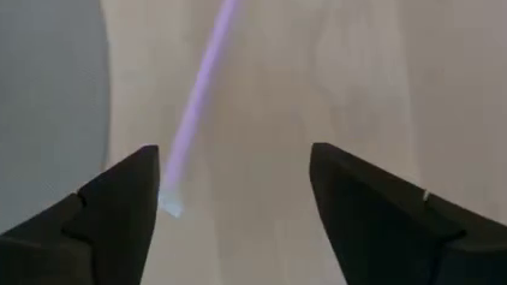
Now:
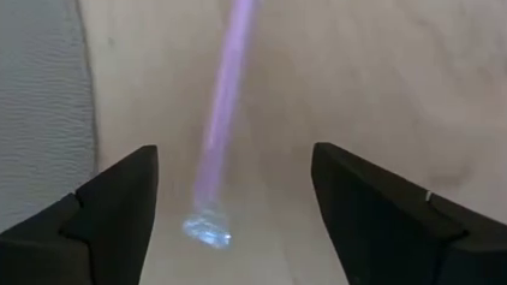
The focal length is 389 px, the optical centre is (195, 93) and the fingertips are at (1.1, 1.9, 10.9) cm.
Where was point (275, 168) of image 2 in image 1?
[221, 162]
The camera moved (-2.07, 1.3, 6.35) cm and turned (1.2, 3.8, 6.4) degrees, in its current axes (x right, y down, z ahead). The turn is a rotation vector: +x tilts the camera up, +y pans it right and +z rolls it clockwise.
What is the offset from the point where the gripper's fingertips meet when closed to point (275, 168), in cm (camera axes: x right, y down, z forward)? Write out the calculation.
In image 1: (221, 162)
Lens distortion: small
Corrected for the turn = (221, 162) rotated by (-1.2, -3.8, -6.4) degrees = (203, 168)
Shift in x = 203 - 275 = -72 px
Pixels from centre = 203 - 195 = 8 px
Depth = (focal length * move right - pixels from centre * move ahead) / shift = (389 * (-2.07) - 8 * 6.35) / (-72) = (-805.23 - 50.8) / (-72) = -856.03 / (-72) = 11.9 cm
Right of the camera = (x - centre x) * depth / focal length = (275 - 195) * 11.9 / 389 = 2.4 cm
Down from the camera = (y - centre y) * depth / focal length = (168 - 93) * 11.9 / 389 = 2.3 cm
Offset = (right, down, depth) - fingertips = (2.4, 2.3, 11.9) - (1.1, 1.9, 10.9) = (1.3, 0.4, 1.0) cm
Would closing now pinch that exact spot? maybe
